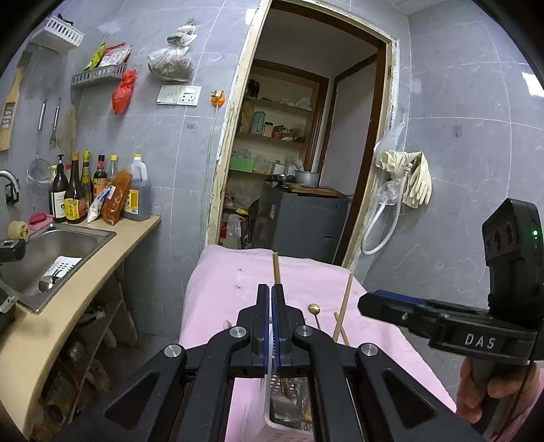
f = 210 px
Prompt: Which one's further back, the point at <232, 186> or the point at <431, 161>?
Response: the point at <232, 186>

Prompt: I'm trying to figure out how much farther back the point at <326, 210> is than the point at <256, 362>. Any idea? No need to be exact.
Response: about 1256mm

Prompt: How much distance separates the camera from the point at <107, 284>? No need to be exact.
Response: about 695mm

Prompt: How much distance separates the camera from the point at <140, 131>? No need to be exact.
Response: about 643mm

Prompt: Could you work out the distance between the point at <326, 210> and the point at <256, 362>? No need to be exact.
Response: about 1331mm

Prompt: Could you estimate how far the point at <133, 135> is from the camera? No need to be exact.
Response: about 640mm

